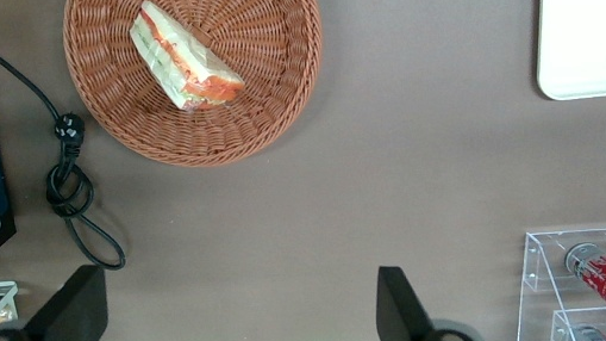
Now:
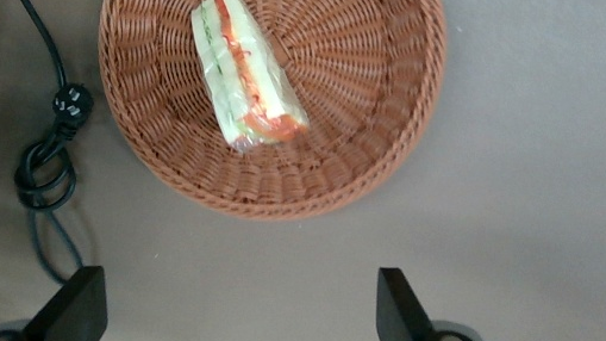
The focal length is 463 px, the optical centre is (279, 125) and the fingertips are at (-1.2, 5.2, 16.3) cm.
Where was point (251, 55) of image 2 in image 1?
[177, 45]
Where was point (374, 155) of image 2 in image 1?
[295, 86]
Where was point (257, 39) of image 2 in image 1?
[178, 33]
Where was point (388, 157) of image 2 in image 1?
[304, 84]
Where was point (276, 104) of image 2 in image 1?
[203, 71]
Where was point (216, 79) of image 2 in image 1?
[159, 69]
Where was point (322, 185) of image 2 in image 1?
[267, 121]
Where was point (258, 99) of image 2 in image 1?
[190, 72]
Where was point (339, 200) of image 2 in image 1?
[281, 127]
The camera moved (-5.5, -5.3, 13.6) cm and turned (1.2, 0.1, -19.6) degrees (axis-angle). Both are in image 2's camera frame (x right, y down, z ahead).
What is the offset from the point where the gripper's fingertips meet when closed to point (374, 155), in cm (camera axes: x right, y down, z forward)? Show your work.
Same point in image 1: (295, 86)
Lens distortion: small
Without the rotation = (295, 86) rotated by (-1.2, -0.1, 19.6) degrees = (305, 103)
Parallax in x = 305 − 374 = -69 px
Pixels from centre = 305 − 279 = 26 px
Depth = (focal length × move right − pixels from centre × move ahead) / parallax = (463 × (-5.5) − 26 × 13.6) / (-69) = (-2546.5 − 353.6) / (-69) = -2900.1 / (-69) = 42.0 cm
Right of the camera = (x − centre x) × depth / focal length = (374 − 279) × 42.0 / 463 = 8.6 cm
Down from the camera = (y − centre y) × depth / focal length = (155 − 125) × 42.0 / 463 = 2.7 cm
From the fingertips = (right, down, depth) − fingertips = (8.6, 2.7, 42.0) − (-1.2, 5.2, 16.3) = (9.8, -2.5, 25.7) cm
Between the fingers? no
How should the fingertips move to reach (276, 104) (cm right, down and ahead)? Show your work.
Same point in image 1: (203, 71)
Lens distortion: small
Without the rotation = (203, 71) rotated by (-1.2, -0.1, 19.6) degrees = (223, 58)
Parallax in x = 223 − 276 = -53 px
Pixels from centre = 223 − 279 = -56 px
Depth = (focal length × move right − pixels from centre × move ahead) / parallax = (463 × (-5.5) − (-56) × 13.6) / (-53) = (-2546.5 − (-761.6)) / (-53) = -1784.9 / (-53) = 33.7 cm
Right of the camera = (x − centre x) × depth / focal length = (276 − 279) × 33.7 / 463 = -0.2 cm
Down from the camera = (y − centre y) × depth / focal length = (104 − 125) × 33.7 / 463 = -1.5 cm
From the fingertips = (right, down, depth) − fingertips = (-0.2, -1.5, 33.7) − (-1.2, 5.2, 16.3) = (1.0, -6.7, 17.4) cm
Between the fingers? no
